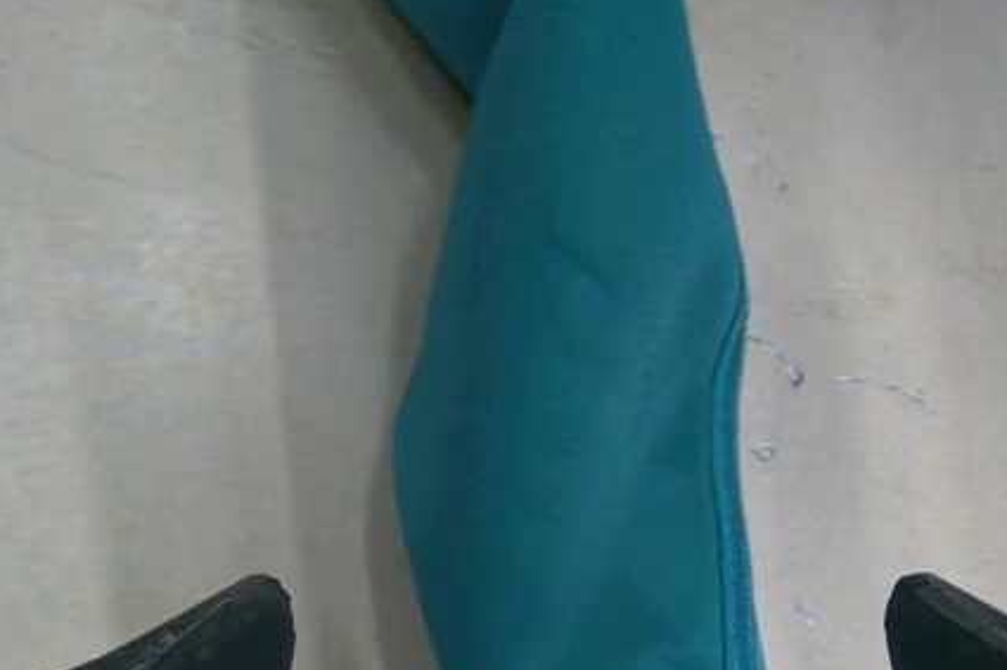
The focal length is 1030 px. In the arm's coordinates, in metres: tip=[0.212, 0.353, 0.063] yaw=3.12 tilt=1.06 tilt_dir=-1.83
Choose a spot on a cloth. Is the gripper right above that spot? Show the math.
Cloth: pixel (562, 436)
Going straight down, the gripper lands at: (545, 594)
Error right in the image ≈ 0.001 m
Error up in the image ≈ 0.025 m
Image right, in the arm's axes = (cos(yaw), sin(yaw)) = (cos(3.12), sin(3.12)) = (-1.000, 0.022)
Image up, in the arm's axes = (-sin(yaw), cos(yaw)) = (-0.022, -1.000)
Move = error right × image right + error up × image up = 0.001 × (-1.000, 0.022) + 0.025 × (-0.022, -1.000) = (-0.002, -0.025) m
New position = tip + move = (0.212, 0.353) + (-0.002, -0.025) = (0.210, 0.328) m
Distance to move = √((-0.002)² + (-0.025)²) = 0.025 m
Lined up (within 0.02 m)? 0.025 ≥ 0.02, so no
